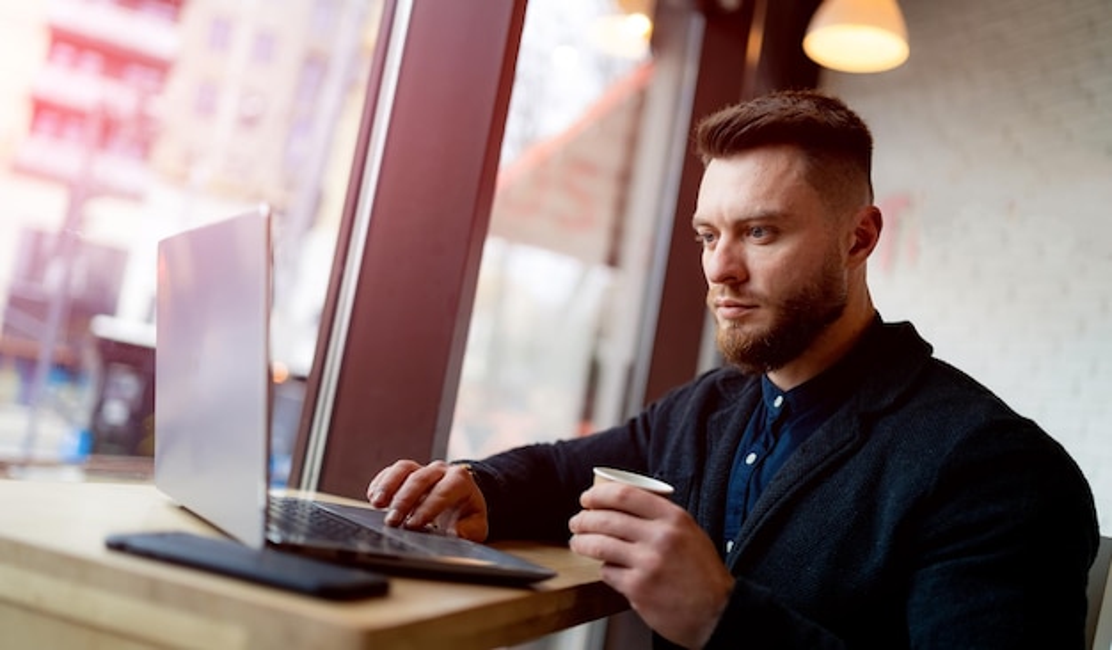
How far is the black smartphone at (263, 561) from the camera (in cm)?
72.9
